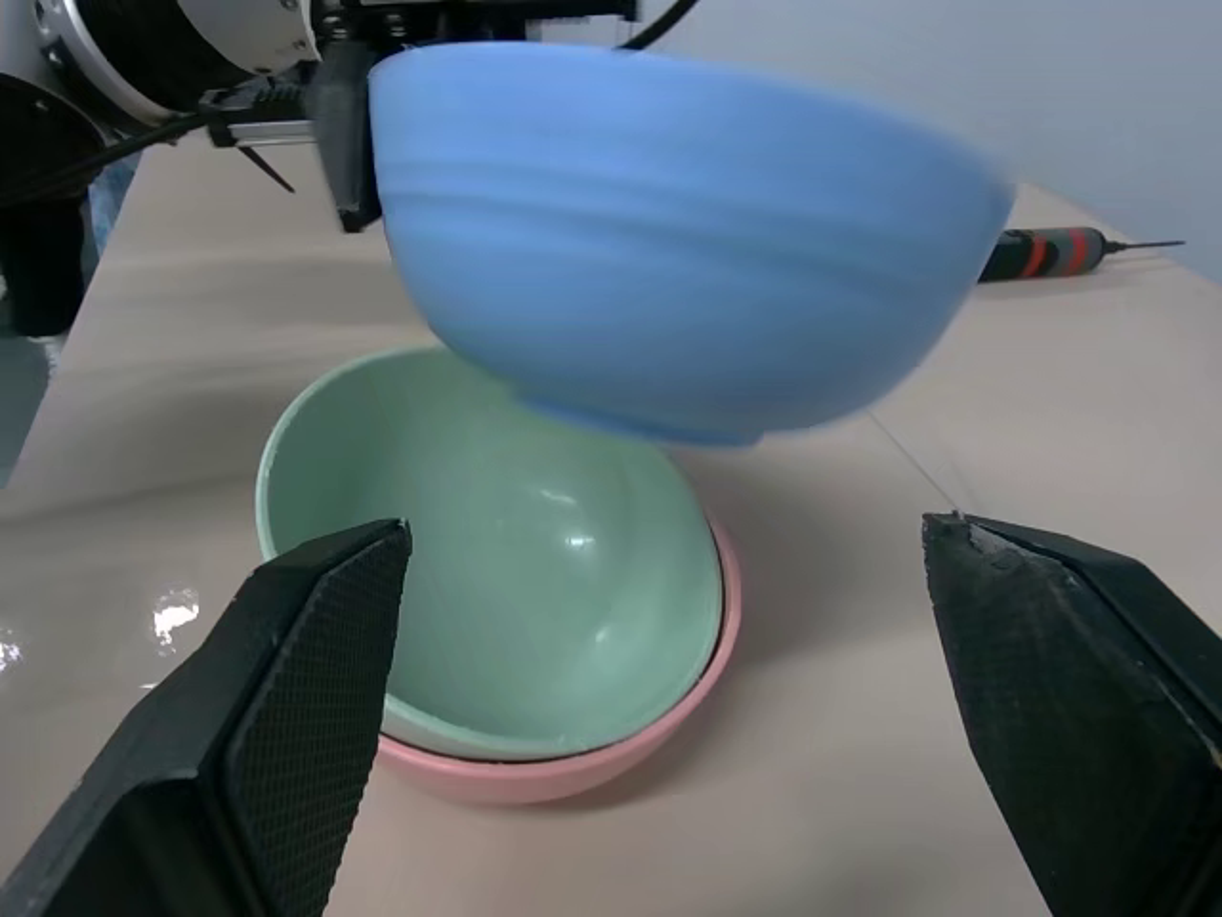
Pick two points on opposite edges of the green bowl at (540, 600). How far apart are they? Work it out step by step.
Real span ≈ 12.4 cm
Opposite edges: (259, 470), (699, 674)
Span in the image = √((699 - 259)² + (674 - 470)²) = 485 px
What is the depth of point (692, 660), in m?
0.201
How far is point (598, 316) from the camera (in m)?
0.125
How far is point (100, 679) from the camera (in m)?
0.237
